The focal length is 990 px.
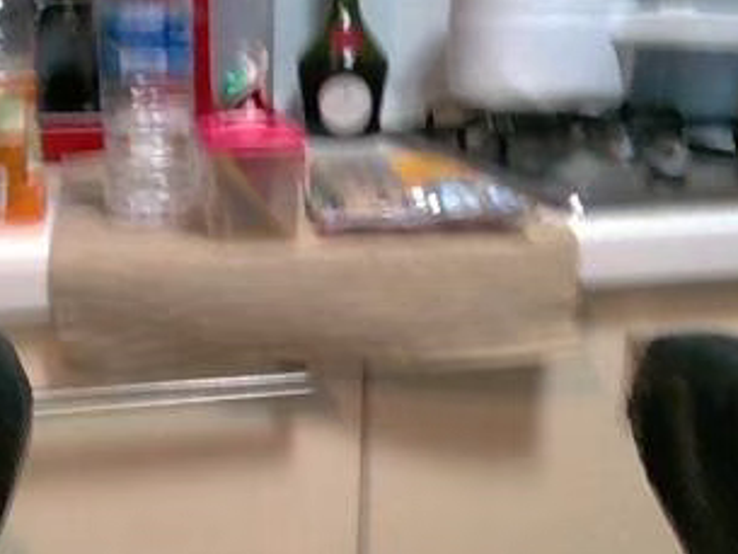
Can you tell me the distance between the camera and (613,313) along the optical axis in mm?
689

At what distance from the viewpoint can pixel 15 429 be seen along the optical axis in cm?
9.5

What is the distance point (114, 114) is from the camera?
2.033ft

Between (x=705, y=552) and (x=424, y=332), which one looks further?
(x=424, y=332)

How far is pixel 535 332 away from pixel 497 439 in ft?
0.307

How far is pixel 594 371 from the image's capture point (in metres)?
0.700

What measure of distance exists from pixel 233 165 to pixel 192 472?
8.04 inches

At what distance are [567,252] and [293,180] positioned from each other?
0.605 feet

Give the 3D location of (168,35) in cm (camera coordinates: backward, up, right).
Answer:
(-60.3, 15.0, -12.5)

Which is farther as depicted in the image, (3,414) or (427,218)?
(427,218)

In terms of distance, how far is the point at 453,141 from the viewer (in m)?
0.983

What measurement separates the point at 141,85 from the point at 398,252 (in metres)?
0.191

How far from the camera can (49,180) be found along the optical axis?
0.745m

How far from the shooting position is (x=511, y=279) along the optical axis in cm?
63.1

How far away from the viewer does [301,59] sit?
1049 millimetres

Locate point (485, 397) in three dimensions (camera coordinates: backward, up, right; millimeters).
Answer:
(-681, -81, 76)

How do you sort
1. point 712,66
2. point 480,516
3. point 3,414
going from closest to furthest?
point 3,414, point 480,516, point 712,66

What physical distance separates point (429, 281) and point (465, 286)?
2.4 centimetres

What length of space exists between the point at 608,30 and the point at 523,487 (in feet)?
1.501

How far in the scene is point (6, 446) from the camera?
9.2 centimetres

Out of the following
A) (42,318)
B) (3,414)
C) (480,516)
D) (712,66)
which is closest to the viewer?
(3,414)

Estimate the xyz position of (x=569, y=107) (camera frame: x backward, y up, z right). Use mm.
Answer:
(-968, 162, 189)
